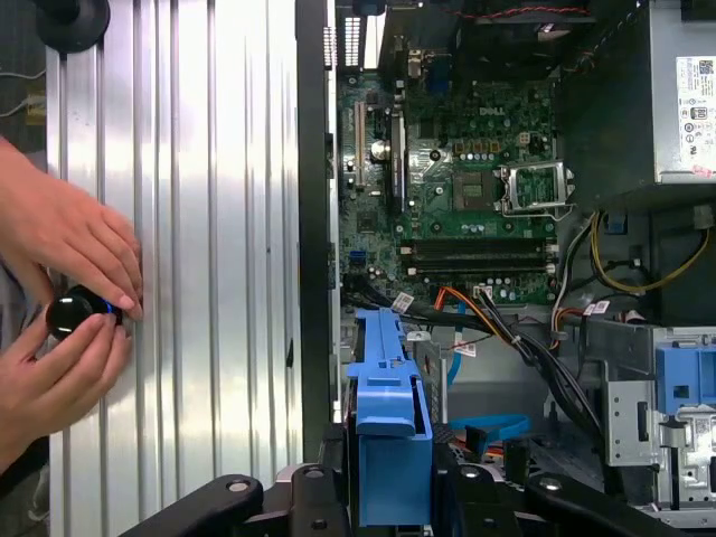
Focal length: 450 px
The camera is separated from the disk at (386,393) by 5.3 inches.
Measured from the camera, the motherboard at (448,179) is 18.1 inches away.
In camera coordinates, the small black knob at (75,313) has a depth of 16.4 inches.
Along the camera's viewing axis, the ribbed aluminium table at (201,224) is 18.6 inches out.
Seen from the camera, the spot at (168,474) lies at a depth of 18.4 inches.
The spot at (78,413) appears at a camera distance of 16.8 inches.
